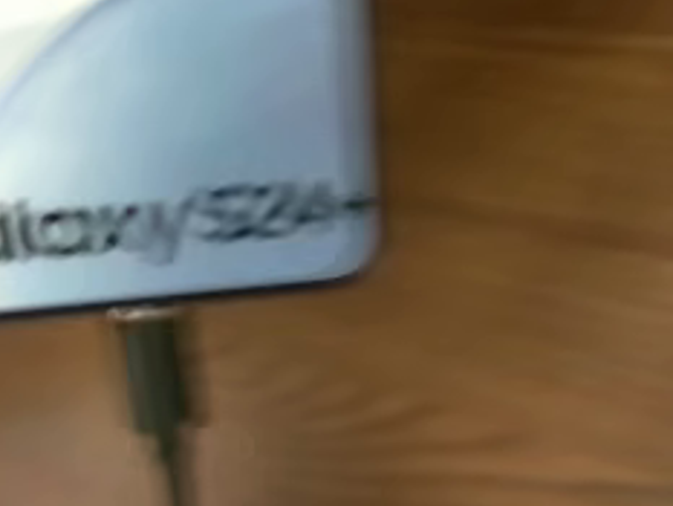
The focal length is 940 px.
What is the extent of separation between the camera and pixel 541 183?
37.3 centimetres

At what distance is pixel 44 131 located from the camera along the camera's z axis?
0.145 meters

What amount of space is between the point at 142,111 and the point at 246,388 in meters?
0.355

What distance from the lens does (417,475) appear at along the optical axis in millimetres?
420

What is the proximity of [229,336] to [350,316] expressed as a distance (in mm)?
83

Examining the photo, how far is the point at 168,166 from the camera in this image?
5.82 inches

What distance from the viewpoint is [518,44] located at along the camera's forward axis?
37.8 cm

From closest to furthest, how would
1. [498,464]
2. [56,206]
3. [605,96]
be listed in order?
[56,206], [605,96], [498,464]

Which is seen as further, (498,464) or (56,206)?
(498,464)

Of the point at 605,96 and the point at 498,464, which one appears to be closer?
the point at 605,96

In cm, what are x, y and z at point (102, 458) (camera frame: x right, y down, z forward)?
(-13.4, 12.1, 57.5)

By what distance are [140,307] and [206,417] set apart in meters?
0.368

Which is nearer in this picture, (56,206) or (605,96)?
(56,206)

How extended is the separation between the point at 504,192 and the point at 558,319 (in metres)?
0.058

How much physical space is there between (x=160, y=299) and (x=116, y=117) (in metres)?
0.028

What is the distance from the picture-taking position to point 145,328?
16.6cm

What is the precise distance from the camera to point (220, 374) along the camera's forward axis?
0.501 metres

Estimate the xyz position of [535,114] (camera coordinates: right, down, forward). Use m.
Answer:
(0.081, -0.056, 0.374)

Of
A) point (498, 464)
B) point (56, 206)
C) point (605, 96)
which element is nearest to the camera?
point (56, 206)

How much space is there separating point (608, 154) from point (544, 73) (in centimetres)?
4.4

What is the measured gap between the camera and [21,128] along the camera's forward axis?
0.144 m

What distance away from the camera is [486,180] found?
1.281 feet

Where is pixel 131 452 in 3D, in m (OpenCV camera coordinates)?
(-0.114, 0.114, 0.556)
